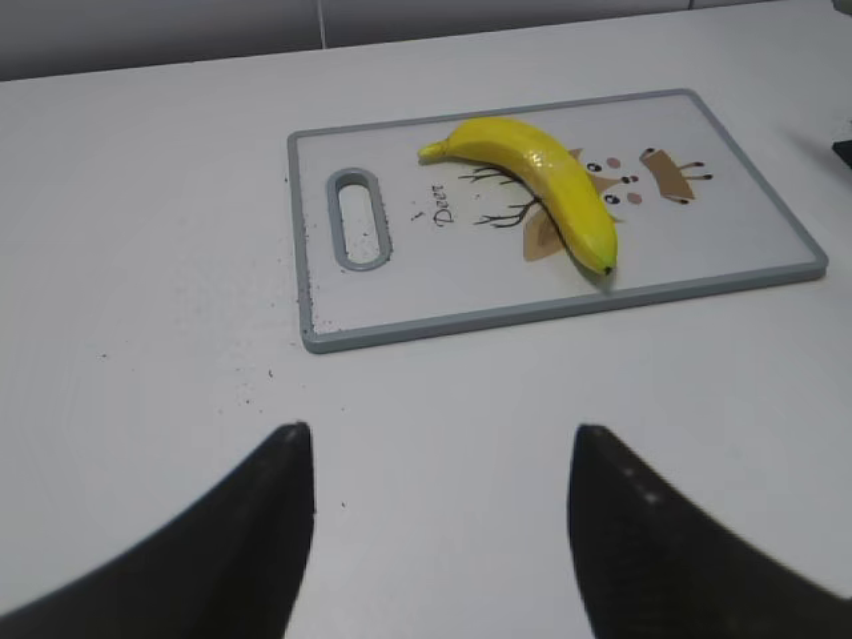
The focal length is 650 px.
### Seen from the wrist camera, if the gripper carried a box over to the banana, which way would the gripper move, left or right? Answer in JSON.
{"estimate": "right"}

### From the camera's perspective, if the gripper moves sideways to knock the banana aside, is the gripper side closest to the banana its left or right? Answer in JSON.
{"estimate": "right"}

